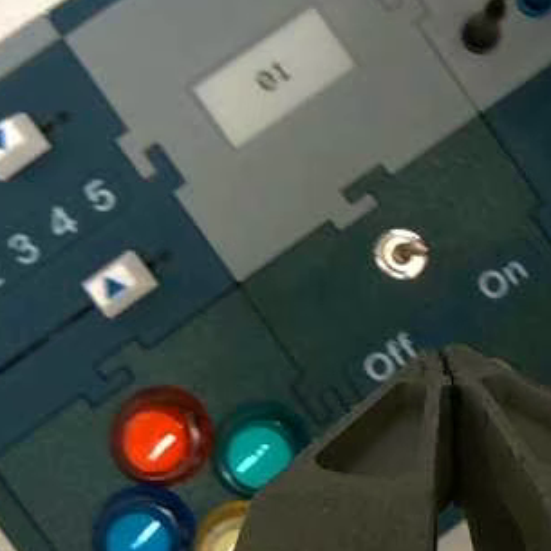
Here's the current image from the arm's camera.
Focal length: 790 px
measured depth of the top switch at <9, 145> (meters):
0.241
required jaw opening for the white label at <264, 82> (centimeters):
2.5
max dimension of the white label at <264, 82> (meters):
0.049
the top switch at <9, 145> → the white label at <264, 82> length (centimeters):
8.2
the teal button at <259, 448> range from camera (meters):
0.254
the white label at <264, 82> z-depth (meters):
0.263
